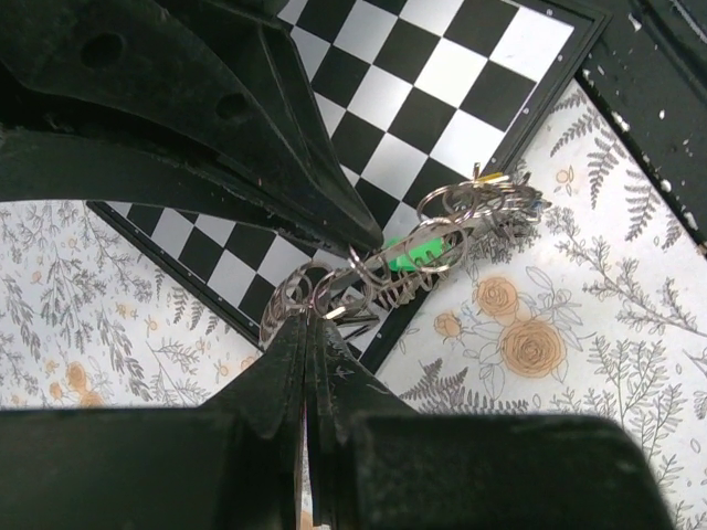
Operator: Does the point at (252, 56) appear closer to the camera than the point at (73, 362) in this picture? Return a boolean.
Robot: true
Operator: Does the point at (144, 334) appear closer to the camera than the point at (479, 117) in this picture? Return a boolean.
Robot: false
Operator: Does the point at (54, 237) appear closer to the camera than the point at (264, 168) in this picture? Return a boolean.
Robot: false
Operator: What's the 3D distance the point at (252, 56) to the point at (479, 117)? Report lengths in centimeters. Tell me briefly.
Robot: I get 21.9 cm.
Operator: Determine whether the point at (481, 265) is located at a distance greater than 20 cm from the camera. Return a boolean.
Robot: true
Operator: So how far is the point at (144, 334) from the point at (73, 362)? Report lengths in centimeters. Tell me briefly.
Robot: Roughly 10.6 cm in a straight line.
